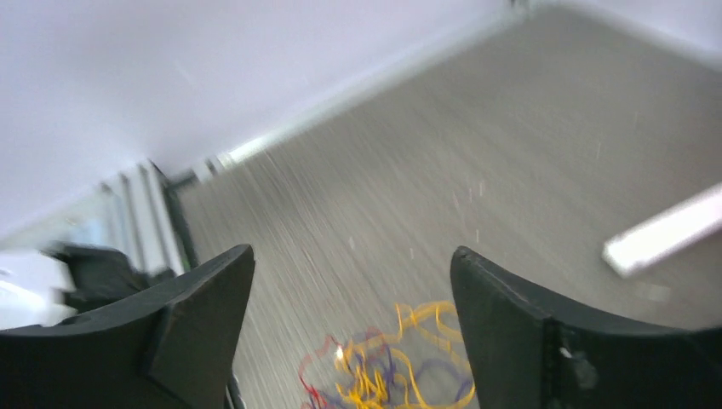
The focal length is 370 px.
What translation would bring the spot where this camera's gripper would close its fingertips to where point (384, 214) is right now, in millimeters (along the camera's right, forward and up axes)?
(36, 293, 12)

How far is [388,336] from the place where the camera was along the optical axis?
357mm

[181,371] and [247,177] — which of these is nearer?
[181,371]

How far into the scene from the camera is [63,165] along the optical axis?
0.51 metres

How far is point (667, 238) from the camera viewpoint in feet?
1.12

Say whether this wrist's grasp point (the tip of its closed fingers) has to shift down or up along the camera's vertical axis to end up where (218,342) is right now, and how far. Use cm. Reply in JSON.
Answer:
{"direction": "down", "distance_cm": 2.3}

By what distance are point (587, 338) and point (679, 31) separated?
0.66 metres

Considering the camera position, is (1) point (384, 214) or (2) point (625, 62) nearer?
(1) point (384, 214)

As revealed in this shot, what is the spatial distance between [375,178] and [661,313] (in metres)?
0.32

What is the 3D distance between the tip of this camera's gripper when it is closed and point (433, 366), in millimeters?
234

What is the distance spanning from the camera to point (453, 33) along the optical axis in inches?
26.67

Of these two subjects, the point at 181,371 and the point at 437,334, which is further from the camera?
the point at 437,334

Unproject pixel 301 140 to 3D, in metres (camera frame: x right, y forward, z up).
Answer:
(-0.081, 0.549, 0.102)

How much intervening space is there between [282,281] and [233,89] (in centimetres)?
31.7

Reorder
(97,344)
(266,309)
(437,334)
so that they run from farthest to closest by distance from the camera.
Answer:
1. (266,309)
2. (437,334)
3. (97,344)

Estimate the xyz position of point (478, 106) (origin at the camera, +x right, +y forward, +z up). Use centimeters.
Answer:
(17.2, 51.9, 14.4)

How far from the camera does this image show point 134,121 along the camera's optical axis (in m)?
0.52

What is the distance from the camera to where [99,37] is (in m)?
0.43

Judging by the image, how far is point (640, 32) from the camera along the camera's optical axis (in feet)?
1.79

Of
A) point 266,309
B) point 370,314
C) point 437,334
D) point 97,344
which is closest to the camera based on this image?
point 97,344

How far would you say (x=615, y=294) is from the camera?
339 mm

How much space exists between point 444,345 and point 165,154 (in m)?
0.49

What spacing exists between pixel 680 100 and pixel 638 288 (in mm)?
281

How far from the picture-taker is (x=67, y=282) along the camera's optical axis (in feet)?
0.88

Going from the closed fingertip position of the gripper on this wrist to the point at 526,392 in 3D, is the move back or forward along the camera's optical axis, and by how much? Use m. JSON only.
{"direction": "back", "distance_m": 0.065}

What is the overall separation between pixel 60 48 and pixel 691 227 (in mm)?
695

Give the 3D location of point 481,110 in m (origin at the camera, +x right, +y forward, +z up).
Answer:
(0.175, 0.514, 0.138)
